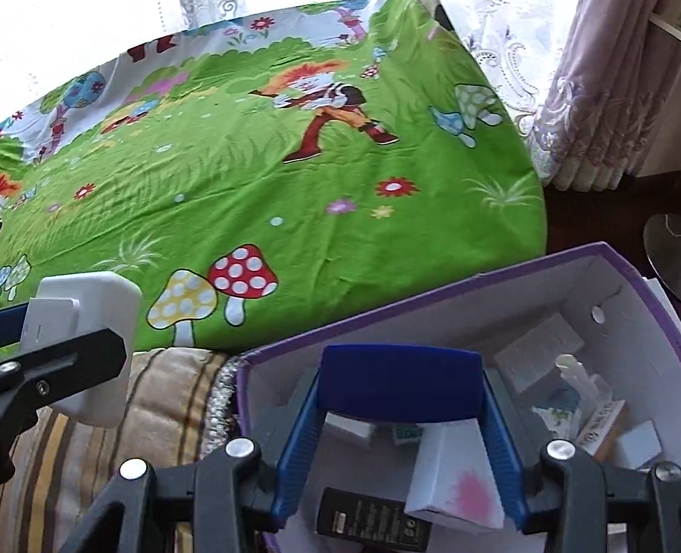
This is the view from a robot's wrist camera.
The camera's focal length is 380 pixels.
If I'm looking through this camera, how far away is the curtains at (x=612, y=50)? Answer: 582 mm.
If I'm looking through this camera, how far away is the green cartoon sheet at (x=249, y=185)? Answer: 352 mm.
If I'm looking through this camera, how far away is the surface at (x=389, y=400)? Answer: 104 mm.
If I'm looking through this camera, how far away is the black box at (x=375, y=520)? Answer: 233 mm.
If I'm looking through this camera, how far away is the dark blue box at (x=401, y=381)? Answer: 105 mm.
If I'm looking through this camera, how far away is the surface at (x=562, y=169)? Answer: 936 mm.
